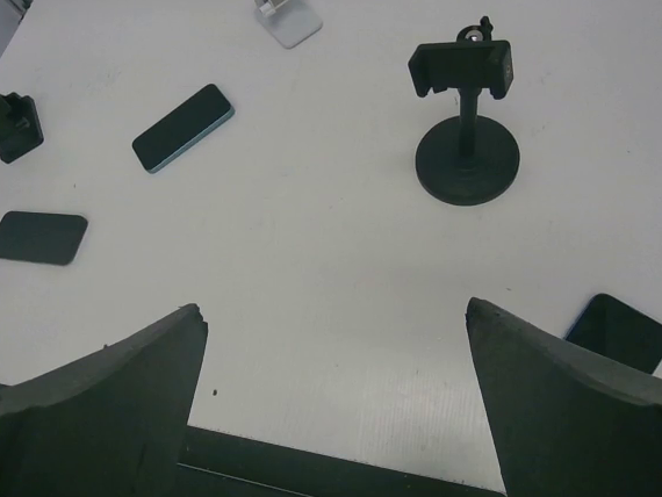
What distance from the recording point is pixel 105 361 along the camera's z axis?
96mm

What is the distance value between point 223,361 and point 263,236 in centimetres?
14.8

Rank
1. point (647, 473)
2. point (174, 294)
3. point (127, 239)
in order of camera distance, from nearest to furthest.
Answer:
1. point (647, 473)
2. point (174, 294)
3. point (127, 239)

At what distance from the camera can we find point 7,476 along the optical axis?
6.2 cm

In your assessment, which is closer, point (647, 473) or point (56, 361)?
point (647, 473)

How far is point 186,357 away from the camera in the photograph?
0.131 meters

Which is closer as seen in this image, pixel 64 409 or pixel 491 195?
pixel 64 409

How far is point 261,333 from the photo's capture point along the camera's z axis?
0.482 meters

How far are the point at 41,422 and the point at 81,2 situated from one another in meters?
0.982

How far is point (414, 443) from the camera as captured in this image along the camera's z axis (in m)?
0.404

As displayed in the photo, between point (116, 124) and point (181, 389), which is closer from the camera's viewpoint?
point (181, 389)

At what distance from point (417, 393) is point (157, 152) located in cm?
45.7

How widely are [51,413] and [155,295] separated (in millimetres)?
493

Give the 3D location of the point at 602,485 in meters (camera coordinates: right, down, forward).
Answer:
(0.044, 0.039, 0.071)

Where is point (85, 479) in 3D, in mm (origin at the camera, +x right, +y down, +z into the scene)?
(-43, 41, 79)

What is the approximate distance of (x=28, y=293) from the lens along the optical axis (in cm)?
58.5

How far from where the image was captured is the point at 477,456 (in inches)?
15.23

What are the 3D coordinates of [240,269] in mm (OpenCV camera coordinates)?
(-103, 25, 520)

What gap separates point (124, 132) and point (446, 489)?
0.613m

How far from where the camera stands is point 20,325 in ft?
1.864

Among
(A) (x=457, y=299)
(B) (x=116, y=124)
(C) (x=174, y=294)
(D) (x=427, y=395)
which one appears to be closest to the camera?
(D) (x=427, y=395)

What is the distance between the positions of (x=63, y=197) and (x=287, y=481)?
0.493m

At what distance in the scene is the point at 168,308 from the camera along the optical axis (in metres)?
0.523
